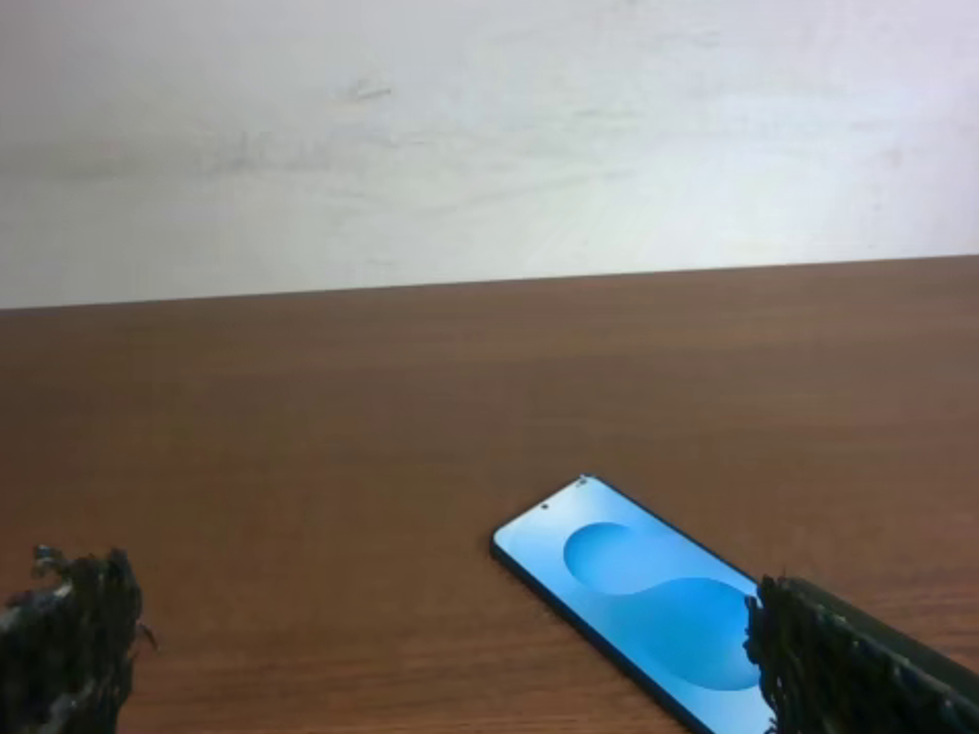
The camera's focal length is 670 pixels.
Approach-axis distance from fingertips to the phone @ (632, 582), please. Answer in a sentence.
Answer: Looking down the gripper's axis, the fingertips are behind the phone @ (632, 582) by 16 cm.
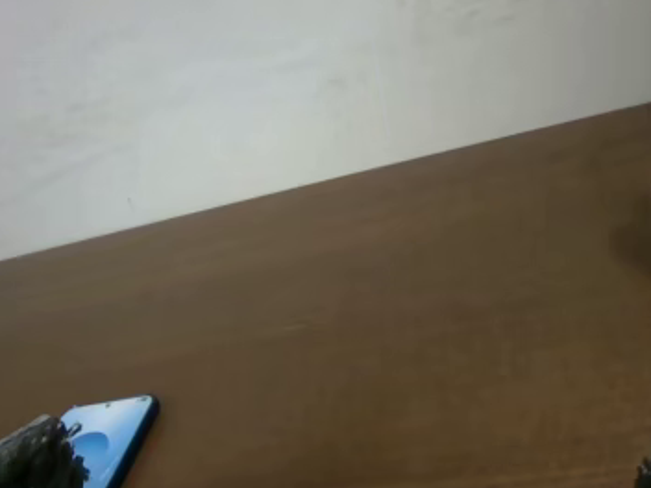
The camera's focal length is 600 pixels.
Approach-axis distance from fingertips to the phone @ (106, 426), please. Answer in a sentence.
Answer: Looking down the gripper's axis, the fingertips are behind the phone @ (106, 426) by 22 cm.
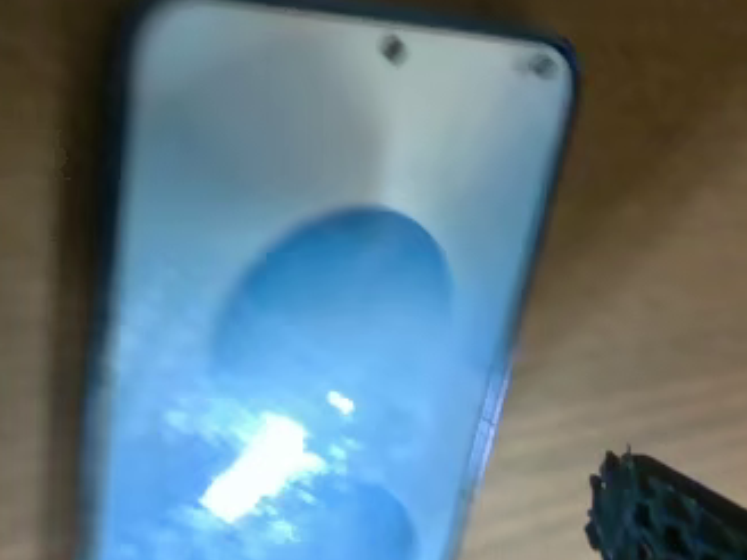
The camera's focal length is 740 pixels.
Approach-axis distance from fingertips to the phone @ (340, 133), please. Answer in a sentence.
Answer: Looking down the gripper's axis, the fingertips are behind the phone @ (340, 133) by 3 cm.
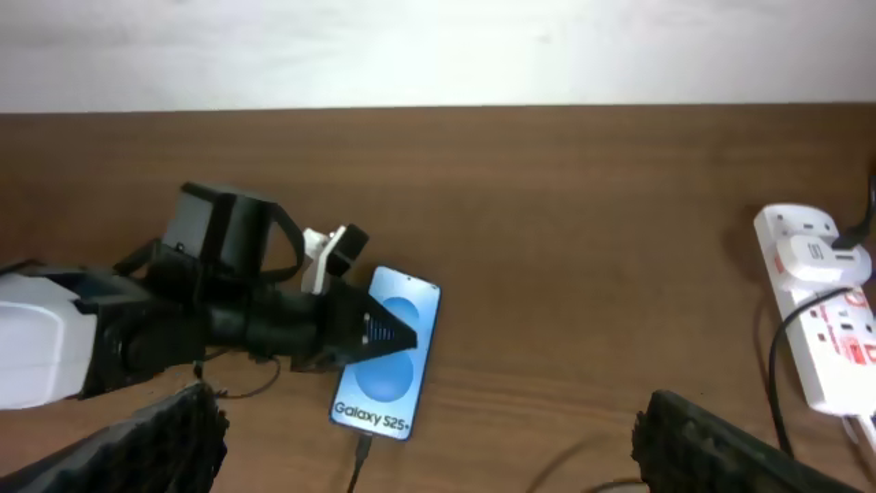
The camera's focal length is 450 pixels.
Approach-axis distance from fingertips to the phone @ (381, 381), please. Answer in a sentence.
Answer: Looking down the gripper's axis, the fingertips are behind the phone @ (381, 381) by 25 cm.
